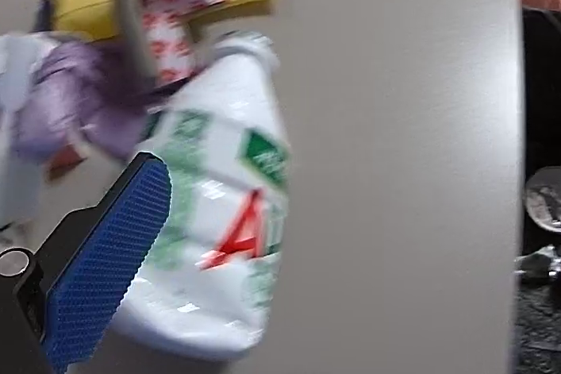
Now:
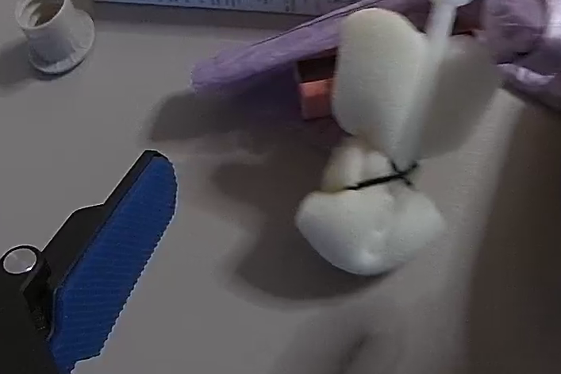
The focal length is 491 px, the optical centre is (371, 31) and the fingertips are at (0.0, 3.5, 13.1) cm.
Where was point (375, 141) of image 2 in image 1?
out of view
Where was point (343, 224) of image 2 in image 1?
out of view
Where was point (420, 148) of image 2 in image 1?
[6, 213]
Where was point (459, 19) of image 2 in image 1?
[19, 118]
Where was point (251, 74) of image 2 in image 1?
out of view
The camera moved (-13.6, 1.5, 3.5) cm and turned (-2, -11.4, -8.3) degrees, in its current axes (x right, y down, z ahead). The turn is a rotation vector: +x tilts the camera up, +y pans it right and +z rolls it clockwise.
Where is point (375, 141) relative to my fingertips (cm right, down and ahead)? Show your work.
Same point in image 1: out of view, so can't triangulate
Estimated depth ≈ 13.2 cm
Right of the camera = (x − centre x) × depth ÷ focal length = (375 − 371) × 13.2 ÷ 491 = 0.1 cm
Down from the camera = (y − centre y) × depth ÷ focal length = (141 − 31) × 13.2 ÷ 491 = 3.0 cm
Offset = (right, down, depth) − fingertips = (0.1, 3.0, 13.2) − (0.0, 3.5, 13.1) = (0.1, -0.5, 0.1) cm
Would the fingertips close on that exact spot? yes
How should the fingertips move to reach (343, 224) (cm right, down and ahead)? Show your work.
Same point in image 1: out of view, so can't triangulate
Estimated depth ≈ 12.4 cm
Right of the camera ≈ -0.7 cm
Down from the camera ≈ 5.2 cm
Offset = (right, down, depth) − fingertips = (-0.7, 5.2, 12.4) − (0.0, 3.5, 13.1) = (-0.7, 1.7, -0.7) cm
Would the fingertips close on that exact spot? maybe
